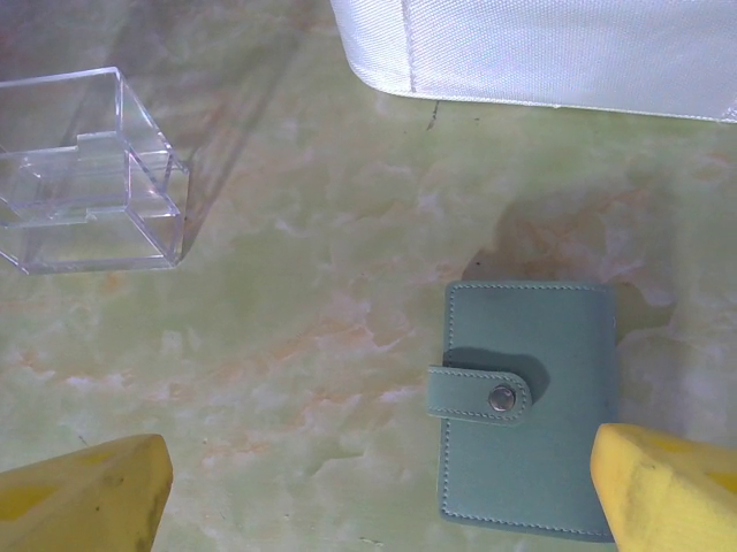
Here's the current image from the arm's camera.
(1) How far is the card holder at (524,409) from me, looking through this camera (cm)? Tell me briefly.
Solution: From the lens, the card holder at (524,409) is about 18.4 centimeters away.
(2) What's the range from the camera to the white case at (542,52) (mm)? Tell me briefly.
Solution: From where the picture was taken, the white case at (542,52) is about 200 millimeters away.
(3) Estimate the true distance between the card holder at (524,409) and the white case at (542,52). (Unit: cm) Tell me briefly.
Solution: Straight-line distance, the card holder at (524,409) to the white case at (542,52): 15.8 centimeters.
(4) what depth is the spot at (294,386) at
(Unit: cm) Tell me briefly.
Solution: The estimated depth of the spot at (294,386) from the camera is 22.8 centimeters.
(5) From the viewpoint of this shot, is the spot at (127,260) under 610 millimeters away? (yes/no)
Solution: Yes.
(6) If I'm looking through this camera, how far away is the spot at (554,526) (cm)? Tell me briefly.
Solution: The spot at (554,526) is at a depth of 17.9 centimeters.
